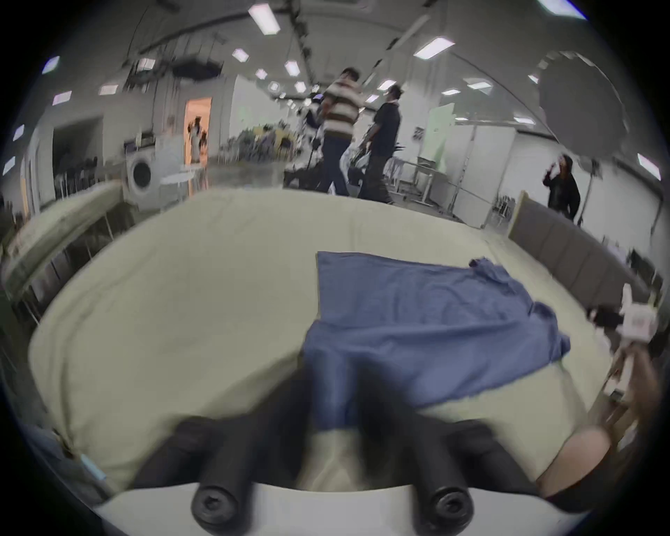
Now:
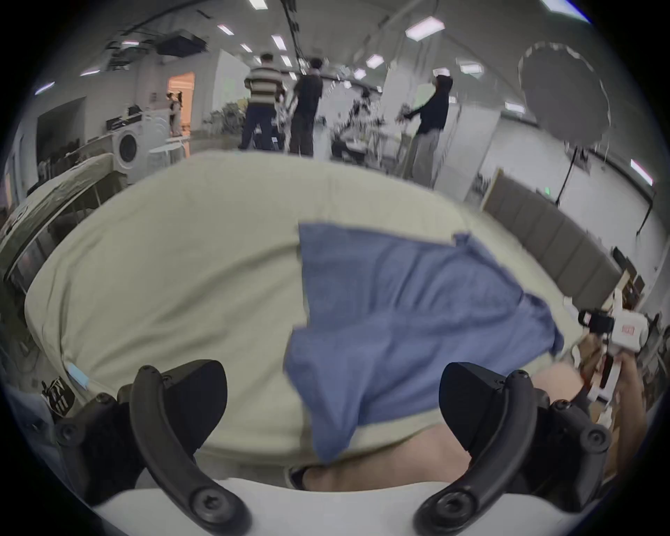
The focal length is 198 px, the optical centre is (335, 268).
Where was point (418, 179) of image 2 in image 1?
[436, 204]
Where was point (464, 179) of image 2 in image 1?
[483, 201]
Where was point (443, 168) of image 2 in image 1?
[461, 190]
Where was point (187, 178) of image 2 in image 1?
[190, 224]
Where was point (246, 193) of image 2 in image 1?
[252, 250]
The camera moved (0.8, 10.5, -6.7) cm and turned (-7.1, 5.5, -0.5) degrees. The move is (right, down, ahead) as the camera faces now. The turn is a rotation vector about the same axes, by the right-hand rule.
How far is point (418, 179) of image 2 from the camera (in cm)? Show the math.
Same point in image 1: (436, 204)
Lens distortion: too large to triangulate
Depth by eye ≈ 385.1 cm
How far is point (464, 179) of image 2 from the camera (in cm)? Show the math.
Same point in image 1: (483, 201)
Lens distortion: too large to triangulate
Depth by eye ≈ 249.8 cm
